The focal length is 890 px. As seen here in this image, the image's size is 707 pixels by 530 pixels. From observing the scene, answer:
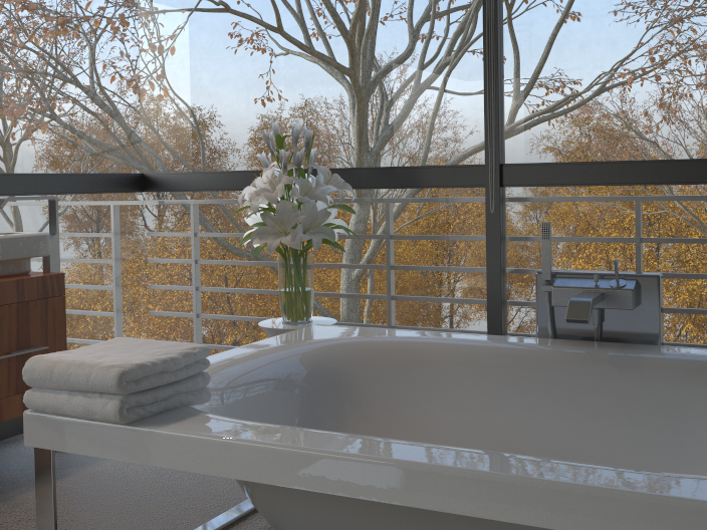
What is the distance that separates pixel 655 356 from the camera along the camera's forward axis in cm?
258

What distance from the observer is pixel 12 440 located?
3.72m

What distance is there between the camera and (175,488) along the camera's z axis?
3.08 m

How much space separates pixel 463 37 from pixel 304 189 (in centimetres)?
1263

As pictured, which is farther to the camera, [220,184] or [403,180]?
[220,184]

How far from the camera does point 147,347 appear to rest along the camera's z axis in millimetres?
2191

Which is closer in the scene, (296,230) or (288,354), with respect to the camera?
(288,354)

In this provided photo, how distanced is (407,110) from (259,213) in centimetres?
1396

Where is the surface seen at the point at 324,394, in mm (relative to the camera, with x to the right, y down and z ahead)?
(-89, 407, 2833)

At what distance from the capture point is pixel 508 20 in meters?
14.8

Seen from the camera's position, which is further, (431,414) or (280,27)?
(280,27)

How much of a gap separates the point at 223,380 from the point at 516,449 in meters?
0.89

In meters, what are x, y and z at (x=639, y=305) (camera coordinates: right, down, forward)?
(0.90, 0.13, 2.77)

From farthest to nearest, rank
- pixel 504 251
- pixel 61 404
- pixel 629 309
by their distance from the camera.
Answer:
pixel 504 251, pixel 629 309, pixel 61 404

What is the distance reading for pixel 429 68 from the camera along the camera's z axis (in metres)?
5.60

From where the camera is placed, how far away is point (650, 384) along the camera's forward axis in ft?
8.34

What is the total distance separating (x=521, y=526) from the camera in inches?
71.5

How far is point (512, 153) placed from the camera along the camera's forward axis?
17.3 ft

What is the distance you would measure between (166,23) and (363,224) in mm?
10246

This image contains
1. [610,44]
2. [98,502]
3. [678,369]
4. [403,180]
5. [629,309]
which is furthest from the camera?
[610,44]

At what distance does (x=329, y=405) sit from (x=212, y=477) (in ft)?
2.04

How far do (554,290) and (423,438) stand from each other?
2.05 feet

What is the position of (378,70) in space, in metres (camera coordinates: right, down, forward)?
(0.48, -3.77, 17.08)
